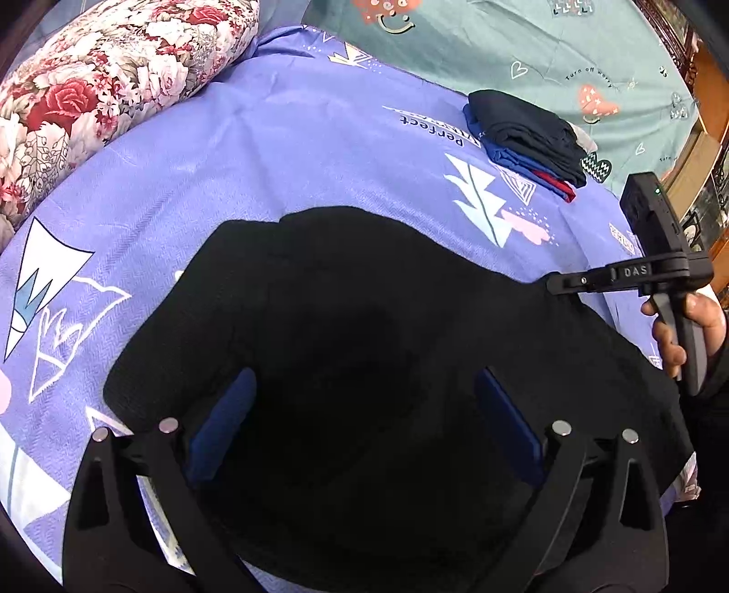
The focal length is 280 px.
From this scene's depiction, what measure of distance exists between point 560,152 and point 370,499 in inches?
20.94

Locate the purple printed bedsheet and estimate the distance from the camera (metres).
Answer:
(283,151), 0.243 metres

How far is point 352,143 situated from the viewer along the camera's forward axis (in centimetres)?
28.3

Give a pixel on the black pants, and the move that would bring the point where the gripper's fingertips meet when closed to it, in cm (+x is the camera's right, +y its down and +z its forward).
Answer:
(365, 347), offset (0.1, -0.6, 0.9)

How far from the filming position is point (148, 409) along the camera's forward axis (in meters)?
0.08

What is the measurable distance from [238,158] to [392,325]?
0.666ft

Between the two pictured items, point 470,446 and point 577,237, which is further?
point 577,237

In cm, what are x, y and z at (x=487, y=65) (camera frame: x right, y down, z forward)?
(27.6, -50.3, 43.1)

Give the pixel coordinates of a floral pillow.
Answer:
(105, 91)

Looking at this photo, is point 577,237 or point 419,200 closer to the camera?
point 419,200

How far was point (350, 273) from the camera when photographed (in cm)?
15.5

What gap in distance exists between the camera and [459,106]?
475 millimetres

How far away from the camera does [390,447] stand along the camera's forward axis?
0.12m

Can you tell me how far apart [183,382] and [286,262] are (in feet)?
0.26

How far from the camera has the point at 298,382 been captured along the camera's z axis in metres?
0.12

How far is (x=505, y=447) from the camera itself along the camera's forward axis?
0.08 m

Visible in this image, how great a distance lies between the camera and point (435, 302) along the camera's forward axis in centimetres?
16.7

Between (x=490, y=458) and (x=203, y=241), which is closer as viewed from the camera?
(x=490, y=458)

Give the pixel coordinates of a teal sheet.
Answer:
(501, 46)

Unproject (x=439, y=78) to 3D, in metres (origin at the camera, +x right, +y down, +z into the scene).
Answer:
(0.171, -0.479, 0.485)

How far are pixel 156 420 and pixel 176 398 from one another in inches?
0.55
